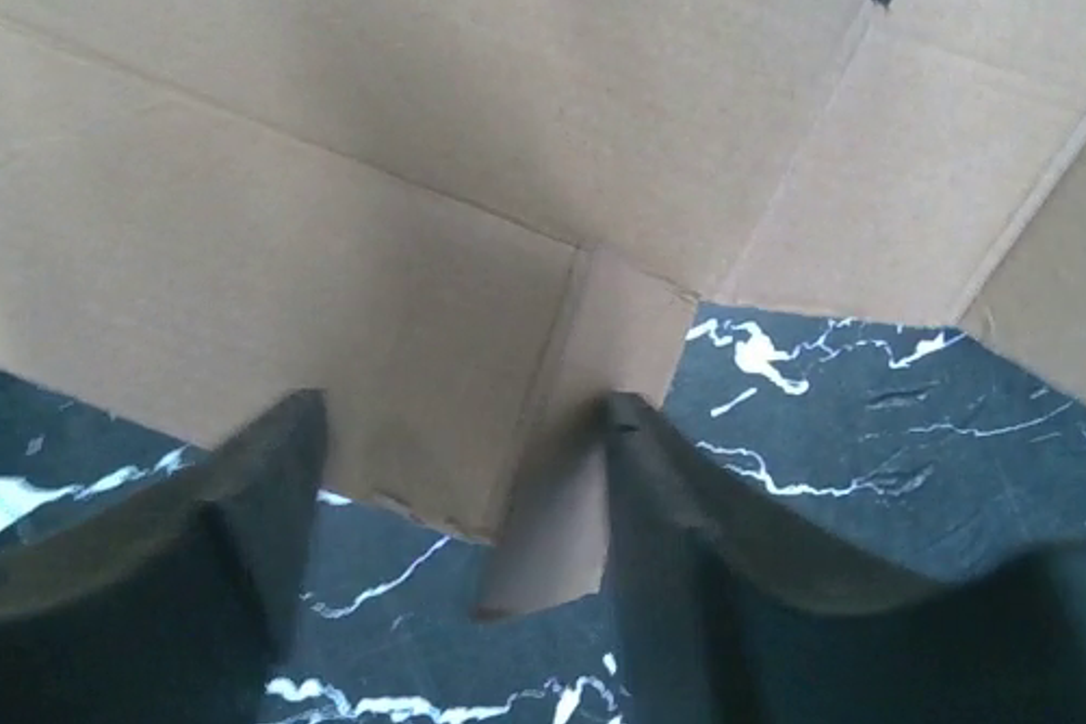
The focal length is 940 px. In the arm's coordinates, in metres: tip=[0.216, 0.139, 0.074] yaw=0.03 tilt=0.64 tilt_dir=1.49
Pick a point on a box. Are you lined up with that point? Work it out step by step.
Box: at (228, 85)
Where the gripper would land if lowered straight down: (458, 399)
Gap right in the picture ≈ -0.035 m
Gap up in the picture ≈ 0.050 m
Picture right, in the arm's axes = (cos(yaw), sin(yaw)) = (cos(0.03), sin(0.03)) = (1.000, 0.030)
Picture up, in the arm's axes = (-sin(yaw), cos(yaw)) = (-0.030, 1.000)
Move = gap right × picture right + gap up × picture up = -0.035 × (1.000, 0.030) + 0.050 × (-0.030, 1.000) = (-0.037, 0.049) m
Goal = tip + move = (0.216, 0.139) + (-0.037, 0.049) = (0.179, 0.188) m
Distance to move = √((-0.037)² + 0.049²) = 0.061 m
Lined up (within 0.02 m)? 0.061 ≥ 0.02, so no
